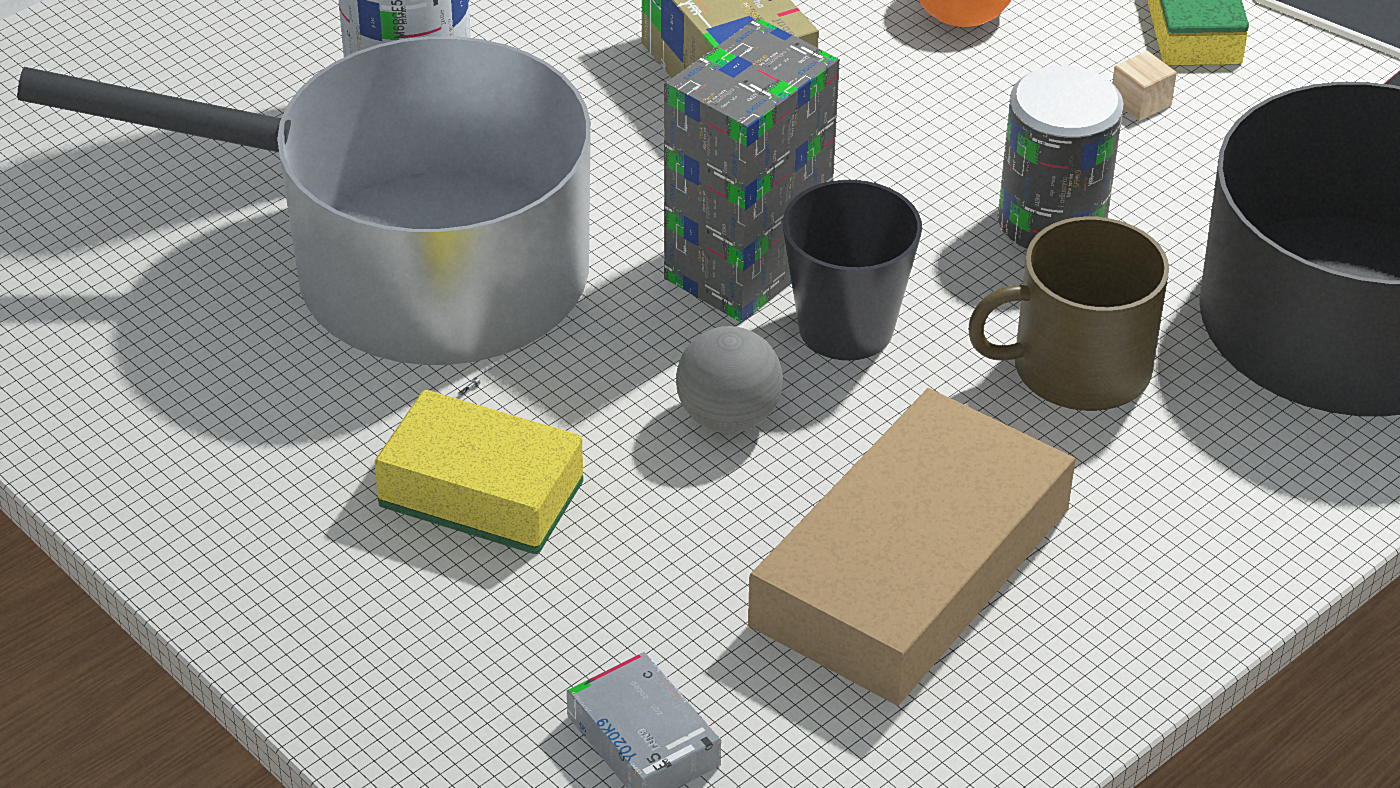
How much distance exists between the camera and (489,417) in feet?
5.848

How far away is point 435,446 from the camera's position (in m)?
1.764

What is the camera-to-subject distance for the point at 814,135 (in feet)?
6.113

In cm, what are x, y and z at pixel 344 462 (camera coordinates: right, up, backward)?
(-22.1, -4.3, -180.9)

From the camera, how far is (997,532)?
1.708 m

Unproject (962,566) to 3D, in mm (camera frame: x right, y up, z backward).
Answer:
(152, -100, -1688)

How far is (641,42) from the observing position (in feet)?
6.964

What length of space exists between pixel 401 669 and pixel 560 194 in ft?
1.077

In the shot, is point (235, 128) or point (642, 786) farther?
point (235, 128)

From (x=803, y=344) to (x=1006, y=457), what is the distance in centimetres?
19.4

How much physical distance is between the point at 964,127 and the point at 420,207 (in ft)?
1.275

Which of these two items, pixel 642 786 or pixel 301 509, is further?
pixel 301 509

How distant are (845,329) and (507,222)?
0.227 m

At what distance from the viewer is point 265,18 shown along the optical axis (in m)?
2.139

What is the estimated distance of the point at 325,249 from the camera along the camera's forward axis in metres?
1.836

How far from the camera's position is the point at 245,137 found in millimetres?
1866

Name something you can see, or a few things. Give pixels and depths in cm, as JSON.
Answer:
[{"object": "sponge", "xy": [480, 471], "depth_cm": 174.9}, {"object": "box", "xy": [743, 162], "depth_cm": 181.2}]
